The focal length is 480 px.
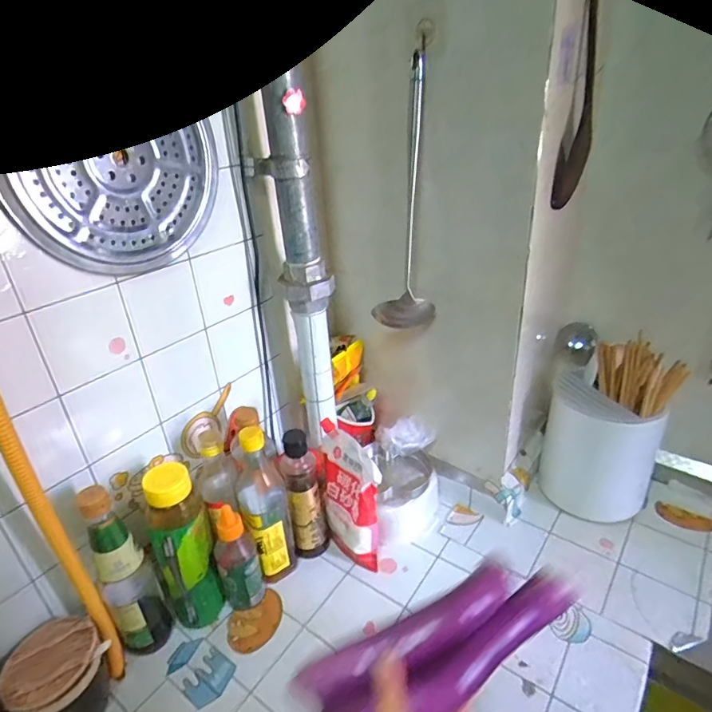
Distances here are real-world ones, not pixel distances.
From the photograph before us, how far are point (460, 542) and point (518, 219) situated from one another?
1.625 ft

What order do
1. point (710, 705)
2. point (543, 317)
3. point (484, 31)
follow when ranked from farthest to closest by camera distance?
point (543, 317) > point (710, 705) > point (484, 31)

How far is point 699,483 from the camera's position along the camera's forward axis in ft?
2.686

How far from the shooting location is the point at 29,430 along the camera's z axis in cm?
51.6

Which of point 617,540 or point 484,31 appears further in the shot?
point 617,540

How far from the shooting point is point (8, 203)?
0.447m

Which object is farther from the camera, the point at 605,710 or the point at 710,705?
the point at 710,705

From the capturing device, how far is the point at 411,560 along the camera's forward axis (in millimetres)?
738

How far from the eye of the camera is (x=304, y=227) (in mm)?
650

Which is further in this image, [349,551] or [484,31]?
[349,551]

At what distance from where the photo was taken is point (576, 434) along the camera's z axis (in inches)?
29.45

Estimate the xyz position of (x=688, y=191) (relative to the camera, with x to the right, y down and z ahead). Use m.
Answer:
(0.492, -0.244, 0.711)

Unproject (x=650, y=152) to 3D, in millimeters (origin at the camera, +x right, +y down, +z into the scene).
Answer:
(481, -334, 786)

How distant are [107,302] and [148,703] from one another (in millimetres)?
483

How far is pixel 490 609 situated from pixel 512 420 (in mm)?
352

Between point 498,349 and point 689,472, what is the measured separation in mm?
443

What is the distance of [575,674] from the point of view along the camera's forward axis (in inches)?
22.99

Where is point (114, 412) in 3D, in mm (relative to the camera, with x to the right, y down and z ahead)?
(-297, 69, 591)

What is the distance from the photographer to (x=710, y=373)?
2.511ft

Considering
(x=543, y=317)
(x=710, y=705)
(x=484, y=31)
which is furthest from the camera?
(x=543, y=317)

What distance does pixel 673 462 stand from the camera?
0.844m

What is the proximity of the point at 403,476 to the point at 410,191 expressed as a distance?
46.1 centimetres

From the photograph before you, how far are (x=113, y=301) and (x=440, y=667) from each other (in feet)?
1.634
